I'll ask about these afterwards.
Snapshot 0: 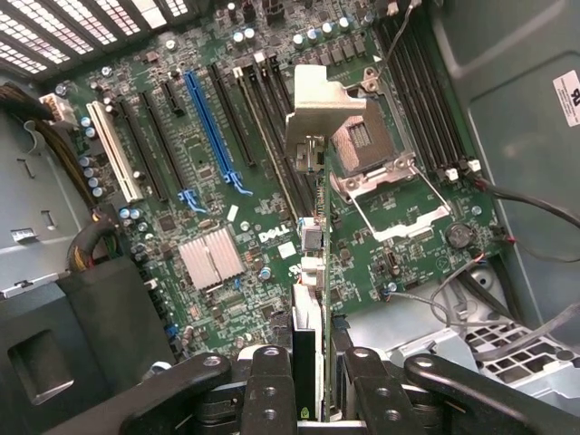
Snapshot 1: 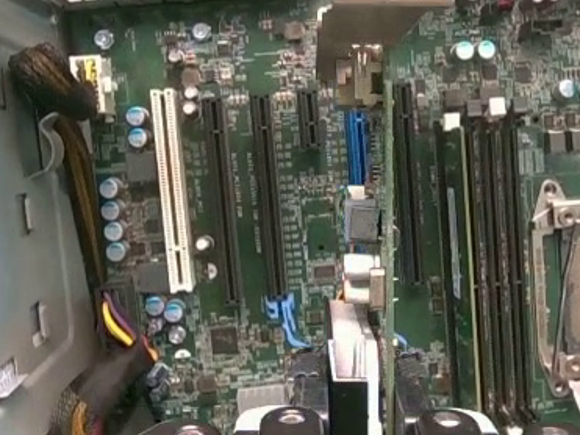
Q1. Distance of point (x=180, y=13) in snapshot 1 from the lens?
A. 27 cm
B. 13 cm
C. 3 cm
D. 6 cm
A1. A.

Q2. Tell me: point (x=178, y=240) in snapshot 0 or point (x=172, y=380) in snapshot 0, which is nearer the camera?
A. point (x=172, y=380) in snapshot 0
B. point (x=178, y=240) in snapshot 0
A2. A.

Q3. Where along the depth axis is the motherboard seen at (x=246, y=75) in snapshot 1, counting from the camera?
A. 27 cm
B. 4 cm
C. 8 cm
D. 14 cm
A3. A.

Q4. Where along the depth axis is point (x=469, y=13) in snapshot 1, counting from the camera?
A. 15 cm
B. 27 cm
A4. B.

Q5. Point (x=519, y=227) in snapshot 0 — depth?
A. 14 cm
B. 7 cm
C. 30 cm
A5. C.

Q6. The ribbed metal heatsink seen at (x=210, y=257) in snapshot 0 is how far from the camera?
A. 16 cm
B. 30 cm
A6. B.

